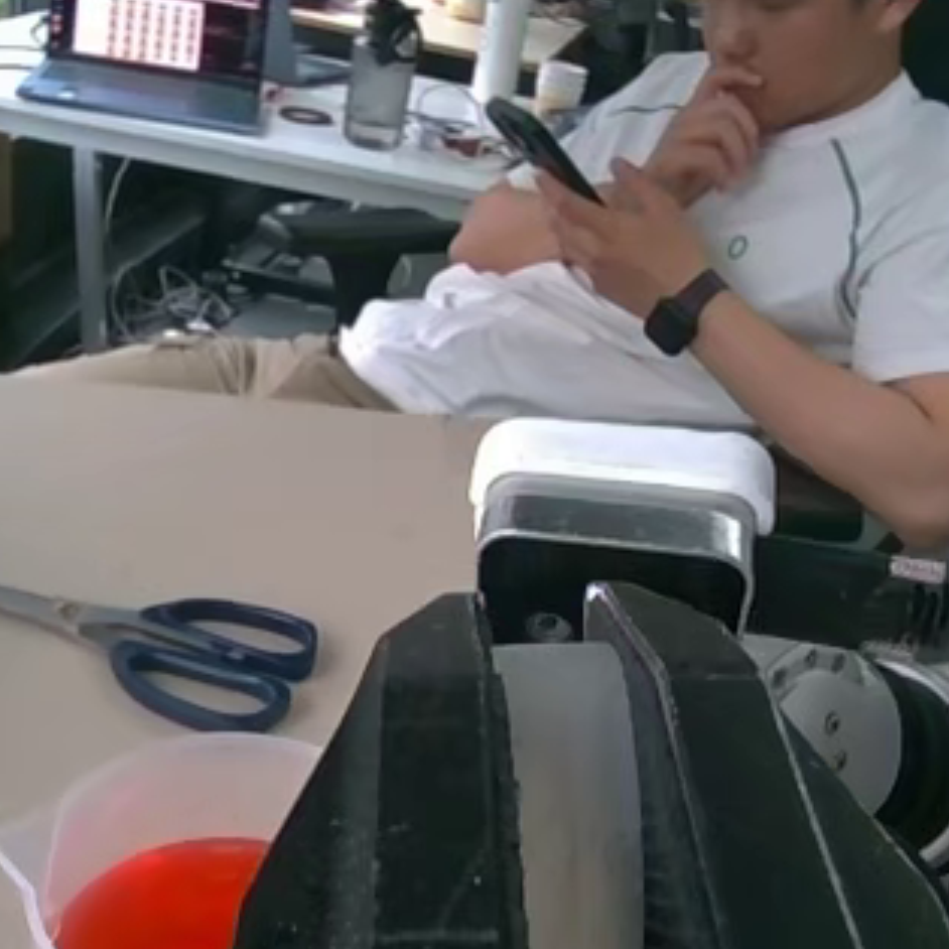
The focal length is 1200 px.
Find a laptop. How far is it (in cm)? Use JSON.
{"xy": [161, 7], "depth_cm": 163.0}
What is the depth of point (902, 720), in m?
0.287
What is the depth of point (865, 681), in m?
0.274
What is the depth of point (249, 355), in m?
1.152
